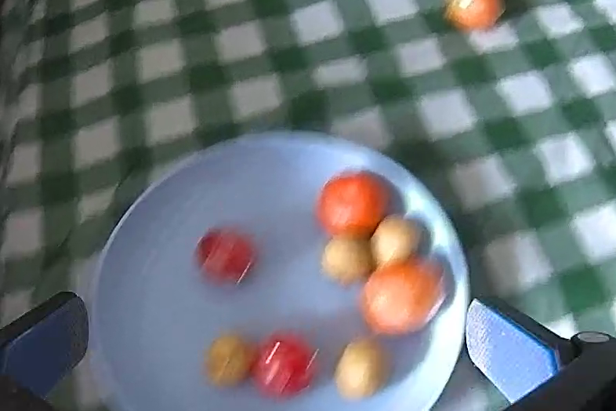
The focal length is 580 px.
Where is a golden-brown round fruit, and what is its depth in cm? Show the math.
Pixel: (360, 376)
Endpoints: (335, 369), (389, 369)
Size in pixels = 389 - 335 = 54 px
True size ≈ 2.6 cm
Distance = focal length · true size / size in pixels = 580 · 2.6 / 54 = 27.9 cm
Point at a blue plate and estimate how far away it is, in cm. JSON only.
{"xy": [156, 315], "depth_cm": 30.4}
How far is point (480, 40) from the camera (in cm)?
40.6
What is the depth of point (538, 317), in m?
0.28
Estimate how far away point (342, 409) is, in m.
0.27
